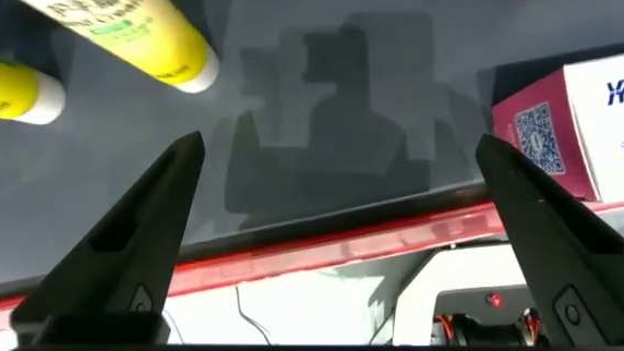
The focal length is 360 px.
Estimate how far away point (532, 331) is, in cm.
86.9
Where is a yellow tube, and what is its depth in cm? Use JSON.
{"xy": [11, 92], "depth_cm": 17.5}
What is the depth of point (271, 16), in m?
0.20
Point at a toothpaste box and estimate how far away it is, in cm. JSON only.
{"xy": [612, 111], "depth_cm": 12.2}
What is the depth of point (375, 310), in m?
1.09
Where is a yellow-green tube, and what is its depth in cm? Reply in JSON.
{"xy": [115, 22], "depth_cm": 12.6}
